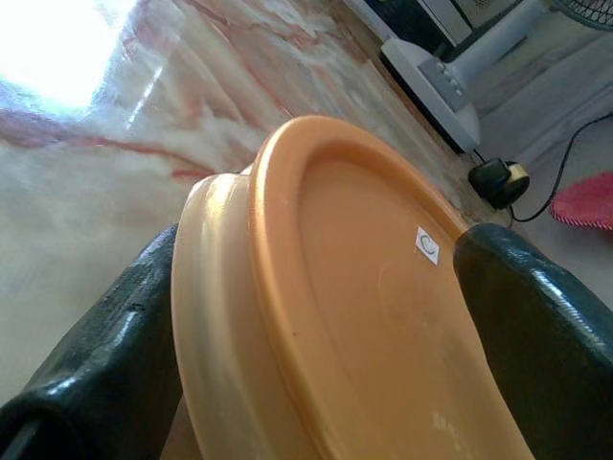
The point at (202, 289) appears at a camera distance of 6.4 centimetres.
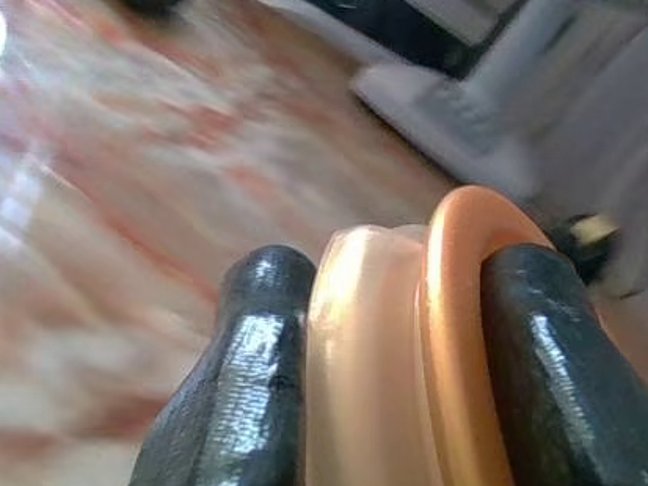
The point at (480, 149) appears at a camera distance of 65.1 centimetres.
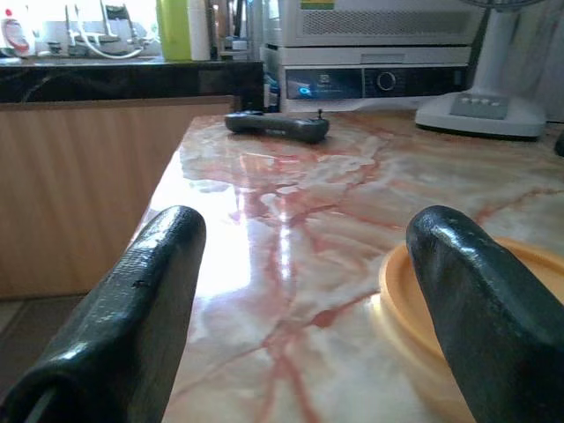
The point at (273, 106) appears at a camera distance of 103.9 centimetres.
